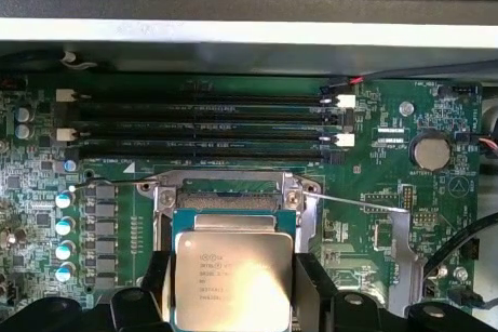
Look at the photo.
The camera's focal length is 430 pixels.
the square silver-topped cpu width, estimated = 0.04 m.
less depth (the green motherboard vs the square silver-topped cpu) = The square silver-topped cpu.
